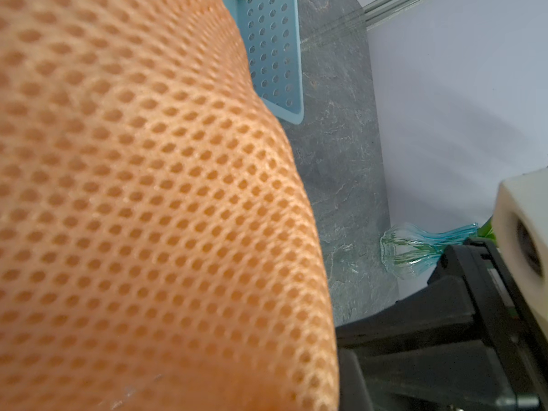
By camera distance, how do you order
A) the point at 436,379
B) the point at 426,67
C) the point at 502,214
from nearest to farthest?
the point at 502,214 → the point at 436,379 → the point at 426,67

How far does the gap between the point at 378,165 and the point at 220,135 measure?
70.5 centimetres

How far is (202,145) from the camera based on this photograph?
0.206 ft

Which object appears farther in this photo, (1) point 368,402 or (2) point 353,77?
(2) point 353,77

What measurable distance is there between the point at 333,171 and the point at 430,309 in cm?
41.6

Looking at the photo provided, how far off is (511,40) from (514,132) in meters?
0.19

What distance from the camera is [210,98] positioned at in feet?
0.21

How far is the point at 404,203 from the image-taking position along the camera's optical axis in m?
0.72

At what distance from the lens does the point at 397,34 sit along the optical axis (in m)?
0.74

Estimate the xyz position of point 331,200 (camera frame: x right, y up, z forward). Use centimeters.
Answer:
(9.8, 0.8, 50.5)

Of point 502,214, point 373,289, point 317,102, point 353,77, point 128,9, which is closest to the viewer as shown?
point 128,9

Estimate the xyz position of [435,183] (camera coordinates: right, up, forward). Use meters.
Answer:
(0.386, 0.050, 0.680)

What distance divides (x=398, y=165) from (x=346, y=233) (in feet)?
1.00

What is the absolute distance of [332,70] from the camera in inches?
22.46

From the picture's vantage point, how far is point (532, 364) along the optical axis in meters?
0.10

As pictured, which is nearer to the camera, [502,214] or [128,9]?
[128,9]

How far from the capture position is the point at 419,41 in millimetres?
703

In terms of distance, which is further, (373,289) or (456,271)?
(373,289)

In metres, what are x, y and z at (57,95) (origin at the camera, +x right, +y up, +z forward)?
(-0.034, 0.017, 0.055)

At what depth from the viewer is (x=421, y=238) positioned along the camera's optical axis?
1.994 feet

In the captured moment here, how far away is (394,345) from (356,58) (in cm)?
68.0

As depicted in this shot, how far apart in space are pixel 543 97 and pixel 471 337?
2.273 ft

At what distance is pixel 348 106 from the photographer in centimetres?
61.2
